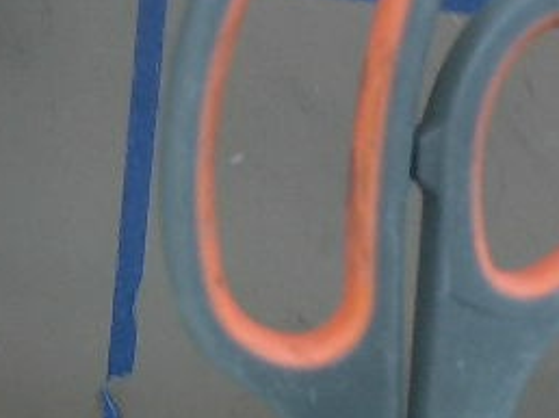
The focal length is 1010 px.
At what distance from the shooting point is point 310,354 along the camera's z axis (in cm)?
13.9

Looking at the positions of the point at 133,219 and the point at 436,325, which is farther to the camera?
the point at 133,219

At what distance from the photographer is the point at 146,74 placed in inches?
14.35

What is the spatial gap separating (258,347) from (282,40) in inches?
9.30

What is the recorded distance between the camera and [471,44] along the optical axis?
5.40 inches

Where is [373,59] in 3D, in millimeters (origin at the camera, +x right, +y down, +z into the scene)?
(13, -21, 139)

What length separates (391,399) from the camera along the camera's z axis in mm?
140

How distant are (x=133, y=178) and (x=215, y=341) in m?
0.237

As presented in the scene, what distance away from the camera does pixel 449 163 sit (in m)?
0.136

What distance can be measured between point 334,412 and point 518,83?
25.2cm

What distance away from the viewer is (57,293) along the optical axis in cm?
38.0

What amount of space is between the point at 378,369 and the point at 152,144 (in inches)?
9.58

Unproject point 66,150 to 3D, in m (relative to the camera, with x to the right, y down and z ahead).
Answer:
(-0.077, -0.021, 0.370)

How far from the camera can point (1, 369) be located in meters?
0.385

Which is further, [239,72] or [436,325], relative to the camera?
[239,72]

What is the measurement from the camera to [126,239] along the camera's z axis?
37.6cm

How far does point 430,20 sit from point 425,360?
47mm

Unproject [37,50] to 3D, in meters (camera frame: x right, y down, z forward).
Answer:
(-0.086, -0.056, 0.363)

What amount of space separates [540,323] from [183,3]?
0.246 m

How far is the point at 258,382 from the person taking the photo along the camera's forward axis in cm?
14.1
